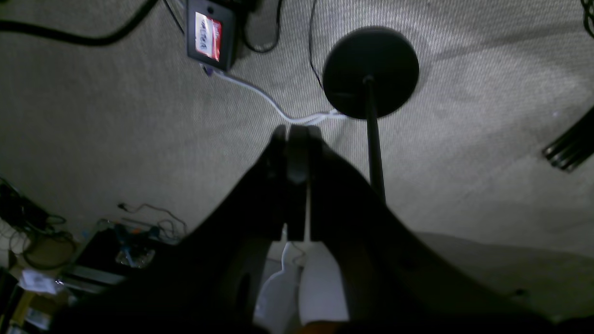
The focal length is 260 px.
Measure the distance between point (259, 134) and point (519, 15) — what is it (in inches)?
25.72

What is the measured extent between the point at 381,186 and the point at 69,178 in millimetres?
1375

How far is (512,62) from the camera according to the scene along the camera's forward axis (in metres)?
0.547

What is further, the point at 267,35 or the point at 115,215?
the point at 115,215

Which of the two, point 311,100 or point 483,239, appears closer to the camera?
point 311,100

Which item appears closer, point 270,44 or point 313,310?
point 270,44

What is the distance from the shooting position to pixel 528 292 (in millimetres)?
1294

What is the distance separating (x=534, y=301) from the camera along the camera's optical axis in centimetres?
134.4

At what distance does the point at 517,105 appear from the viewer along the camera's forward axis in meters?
0.611

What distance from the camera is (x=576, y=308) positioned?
1339 mm

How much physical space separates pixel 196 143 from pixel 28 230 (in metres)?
1.363

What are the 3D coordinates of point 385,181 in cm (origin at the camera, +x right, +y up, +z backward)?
(29.0, -4.8, -86.4)

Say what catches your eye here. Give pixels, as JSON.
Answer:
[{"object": "white cable", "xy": [262, 96]}]

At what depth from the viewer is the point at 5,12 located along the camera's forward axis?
64.9 centimetres

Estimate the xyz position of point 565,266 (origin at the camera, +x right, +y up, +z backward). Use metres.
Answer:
(1.134, -0.422, -1.071)

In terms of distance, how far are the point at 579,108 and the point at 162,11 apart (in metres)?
0.983

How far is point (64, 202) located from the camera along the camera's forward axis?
134.0 centimetres

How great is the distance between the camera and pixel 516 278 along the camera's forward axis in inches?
47.57
